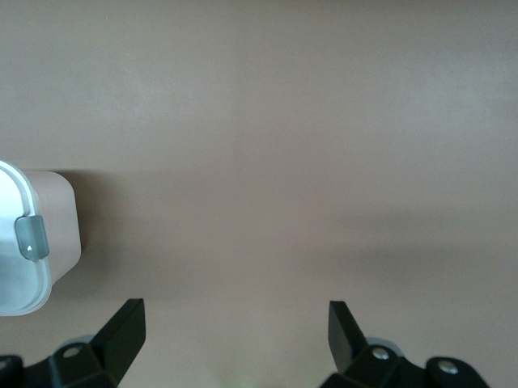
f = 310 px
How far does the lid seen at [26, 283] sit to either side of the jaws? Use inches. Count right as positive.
-12.9
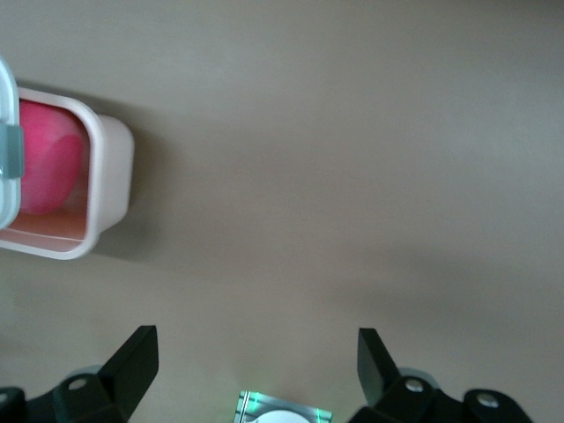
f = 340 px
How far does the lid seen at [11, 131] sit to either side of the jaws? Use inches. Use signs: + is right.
-12.1
